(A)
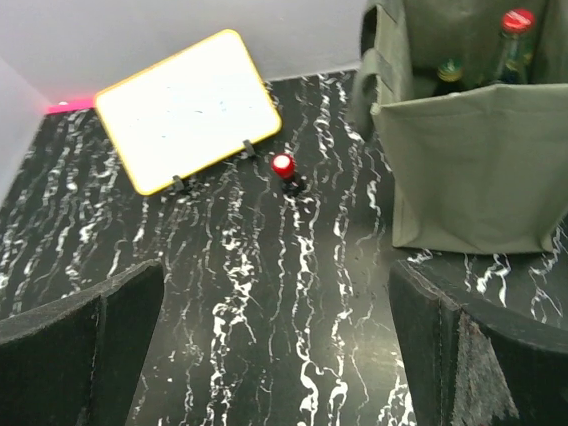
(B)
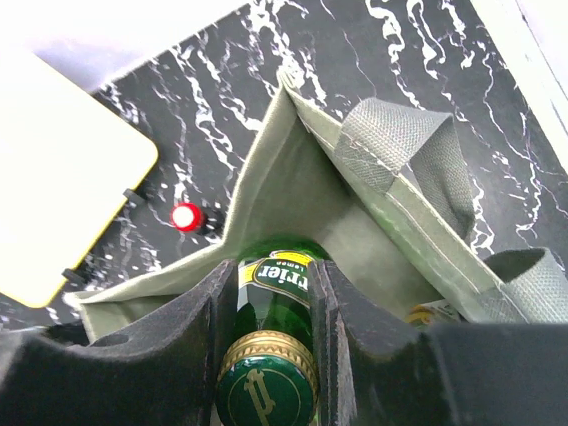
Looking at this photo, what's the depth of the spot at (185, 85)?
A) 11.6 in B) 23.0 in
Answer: B) 23.0 in
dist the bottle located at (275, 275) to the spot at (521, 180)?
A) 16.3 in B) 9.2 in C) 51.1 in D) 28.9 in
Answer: A) 16.3 in
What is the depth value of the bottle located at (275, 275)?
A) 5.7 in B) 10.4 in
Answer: A) 5.7 in
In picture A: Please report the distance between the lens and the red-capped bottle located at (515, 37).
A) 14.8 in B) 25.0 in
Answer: A) 14.8 in
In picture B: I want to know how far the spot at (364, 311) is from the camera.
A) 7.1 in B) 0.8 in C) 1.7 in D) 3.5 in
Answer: D) 3.5 in
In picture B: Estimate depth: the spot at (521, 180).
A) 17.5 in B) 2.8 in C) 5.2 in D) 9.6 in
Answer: A) 17.5 in
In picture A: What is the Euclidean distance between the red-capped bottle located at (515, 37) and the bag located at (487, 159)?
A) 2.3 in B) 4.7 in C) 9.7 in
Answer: B) 4.7 in
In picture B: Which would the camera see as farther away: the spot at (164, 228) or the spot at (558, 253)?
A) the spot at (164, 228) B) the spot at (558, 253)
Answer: A) the spot at (164, 228)
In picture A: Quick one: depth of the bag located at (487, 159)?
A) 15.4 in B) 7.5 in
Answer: A) 15.4 in
